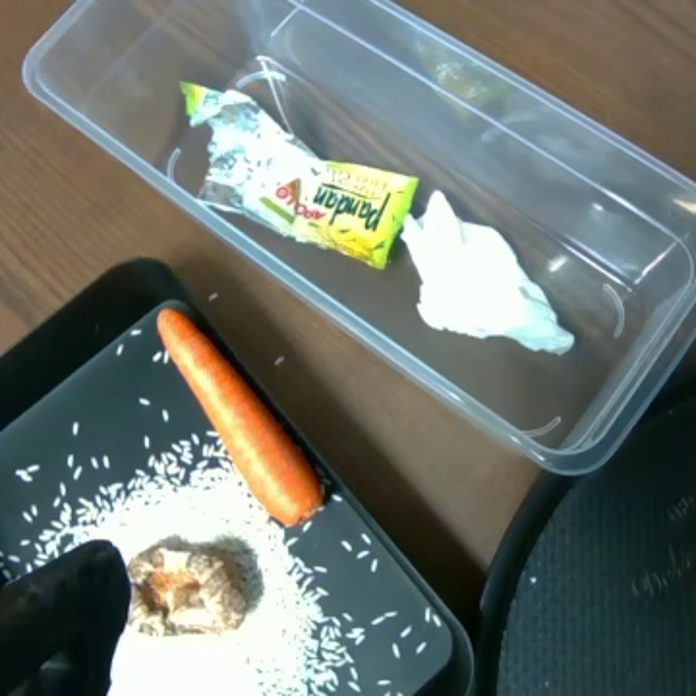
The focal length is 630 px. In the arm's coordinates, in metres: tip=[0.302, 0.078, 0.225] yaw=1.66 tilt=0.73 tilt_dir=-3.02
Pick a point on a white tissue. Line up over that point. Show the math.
White tissue: at (482, 300)
Spot straight below the gripper: (432, 537)
Offset right in the picture ≈ 0.024 m
Offset up in the picture ≈ 0.113 m
Picture right, in the arm's axes = (cos(yaw), sin(yaw)) = (cos(1.66), sin(1.66)) = (-0.089, 0.996)
Picture up, in the arm's axes = (-sin(yaw), cos(yaw)) = (-0.996, -0.089)
Move = offset right × picture right + offset up × picture up = 0.024 × (-0.089, 0.996) + 0.113 × (-0.996, -0.089) = (-0.115, 0.014) m
Target = tip + move = (0.302, 0.078) + (-0.115, 0.014) = (0.187, 0.092) m
Length of the move = √((-0.115)² + 0.014²) = 0.116 m
Lined up before moving (within 0.02 m)? 0.116 ≥ 0.02, so no
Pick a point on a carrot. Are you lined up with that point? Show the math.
Carrot: at (267, 457)
Spot straight below the gripper: (432, 537)
Offset right in the picture ≈ -0.080 m
Offset up in the picture ≈ 0.037 m
Picture right, in the arm's axes = (cos(yaw), sin(yaw)) = (cos(1.66), sin(1.66)) = (-0.089, 0.996)
Picture up, in the arm's axes = (-sin(yaw), cos(yaw)) = (-0.996, -0.089)
Move = offset right × picture right + offset up × picture up = -0.080 × (-0.089, 0.996) + 0.037 × (-0.996, -0.089) = (-0.030, -0.083) m
Target = tip + move = (0.302, 0.078) + (-0.030, -0.083) = (0.272, -0.005) m
Length of the move = √((-0.030)² + (-0.083)²) = 0.088 m
Lined up (within 0.02 m)? 0.088 ≥ 0.02, so no
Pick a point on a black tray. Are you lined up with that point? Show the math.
Black tray: at (47, 379)
Spot straight below the gripper: (432, 537)
Offset right in the picture ≈ -0.211 m
Offset up in the picture ≈ 0.080 m
Picture right, in the arm's axes = (cos(yaw), sin(yaw)) = (cos(1.66), sin(1.66)) = (-0.089, 0.996)
Picture up, in the arm's axes = (-sin(yaw), cos(yaw)) = (-0.996, -0.089)
Move = offset right × picture right + offset up × picture up = -0.211 × (-0.089, 0.996) + 0.080 × (-0.996, -0.089) = (-0.061, -0.217) m
Target = tip + move = (0.302, 0.078) + (-0.061, -0.217) = (0.241, -0.139) m
Length of the move = √((-0.061)² + (-0.217)²) = 0.225 m
Lined up (within 0.02 m)? 0.225 ≥ 0.02, so no
